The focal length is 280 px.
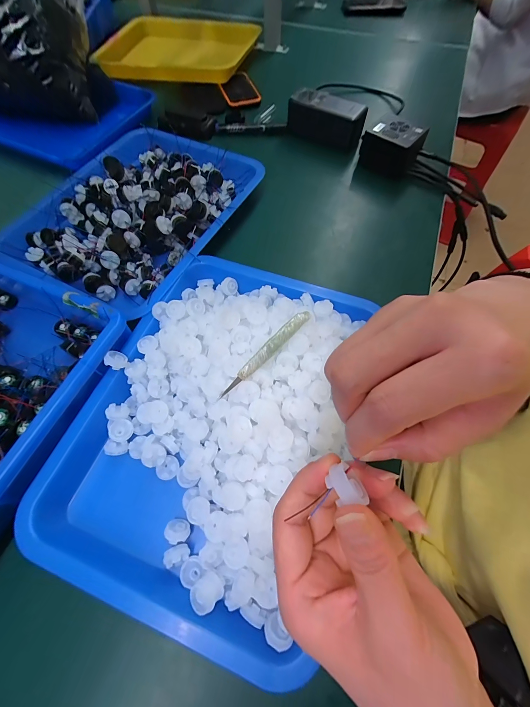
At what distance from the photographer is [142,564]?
0.230 m

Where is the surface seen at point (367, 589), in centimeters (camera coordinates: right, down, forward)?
(4.1, 9.4, 11.1)

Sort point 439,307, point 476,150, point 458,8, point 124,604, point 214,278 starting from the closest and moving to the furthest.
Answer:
point 439,307 < point 124,604 < point 214,278 < point 458,8 < point 476,150

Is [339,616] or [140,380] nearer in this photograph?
[339,616]

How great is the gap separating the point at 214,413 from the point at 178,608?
14.2cm

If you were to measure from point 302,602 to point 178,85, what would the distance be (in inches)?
31.23

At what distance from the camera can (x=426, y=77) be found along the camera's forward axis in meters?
0.650

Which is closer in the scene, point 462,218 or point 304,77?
point 462,218

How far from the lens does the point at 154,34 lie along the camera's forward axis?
675 millimetres

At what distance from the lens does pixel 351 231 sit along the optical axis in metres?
0.391

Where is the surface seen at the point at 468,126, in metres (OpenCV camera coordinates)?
(0.776, -0.867, 1.063)

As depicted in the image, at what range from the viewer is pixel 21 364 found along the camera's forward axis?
1.010 feet

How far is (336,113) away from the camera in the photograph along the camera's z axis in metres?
0.443

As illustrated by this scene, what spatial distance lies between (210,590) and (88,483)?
0.477 feet

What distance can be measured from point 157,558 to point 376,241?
44.2 centimetres

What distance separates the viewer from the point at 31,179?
1.550 ft

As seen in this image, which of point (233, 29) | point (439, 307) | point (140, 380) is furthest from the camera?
point (233, 29)

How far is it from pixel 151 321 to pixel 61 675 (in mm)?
294

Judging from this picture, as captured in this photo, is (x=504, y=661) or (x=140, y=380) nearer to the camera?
(x=504, y=661)

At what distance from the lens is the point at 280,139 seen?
0.509 metres

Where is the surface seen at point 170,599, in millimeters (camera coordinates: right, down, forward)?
(-71, 184, 208)

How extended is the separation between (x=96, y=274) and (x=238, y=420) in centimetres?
27.5

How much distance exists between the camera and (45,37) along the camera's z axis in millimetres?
449
